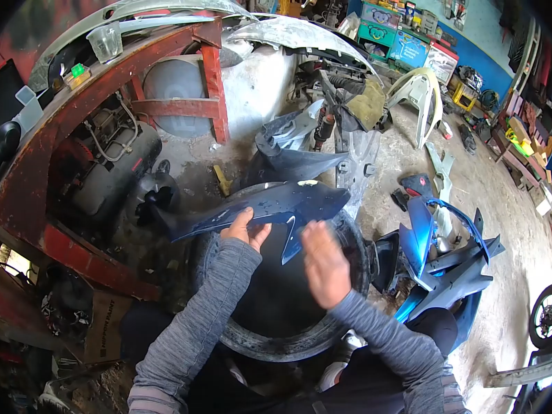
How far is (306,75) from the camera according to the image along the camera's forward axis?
3.807ft

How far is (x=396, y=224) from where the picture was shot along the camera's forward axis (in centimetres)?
87.5

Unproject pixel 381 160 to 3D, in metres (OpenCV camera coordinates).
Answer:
(0.590, -0.263, 1.062)

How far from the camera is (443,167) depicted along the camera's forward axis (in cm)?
104.5

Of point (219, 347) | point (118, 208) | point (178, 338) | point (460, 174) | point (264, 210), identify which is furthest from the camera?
point (460, 174)

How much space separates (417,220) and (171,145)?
1.204 meters

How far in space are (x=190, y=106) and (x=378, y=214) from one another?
965 mm

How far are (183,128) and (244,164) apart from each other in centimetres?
39.4

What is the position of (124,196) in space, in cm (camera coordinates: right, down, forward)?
(-62.0, -5.0, 71.2)

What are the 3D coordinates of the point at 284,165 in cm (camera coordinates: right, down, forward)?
(2.8, -14.3, 72.1)

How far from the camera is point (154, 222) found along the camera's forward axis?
78.9cm

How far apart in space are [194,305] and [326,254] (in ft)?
0.741

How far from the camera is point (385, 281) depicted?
72.7cm

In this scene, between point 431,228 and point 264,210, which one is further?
point 431,228

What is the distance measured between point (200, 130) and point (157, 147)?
0.835 feet

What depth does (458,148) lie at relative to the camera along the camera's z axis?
4.054 ft

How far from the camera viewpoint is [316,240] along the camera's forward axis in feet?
1.166

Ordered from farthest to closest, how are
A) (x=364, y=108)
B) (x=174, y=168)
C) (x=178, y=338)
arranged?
(x=174, y=168) → (x=364, y=108) → (x=178, y=338)

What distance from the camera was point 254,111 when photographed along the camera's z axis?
856 mm

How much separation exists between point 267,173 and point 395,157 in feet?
2.690

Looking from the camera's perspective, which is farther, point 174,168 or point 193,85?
point 174,168

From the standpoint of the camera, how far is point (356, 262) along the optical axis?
21.41 inches

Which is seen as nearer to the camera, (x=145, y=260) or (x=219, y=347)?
(x=219, y=347)
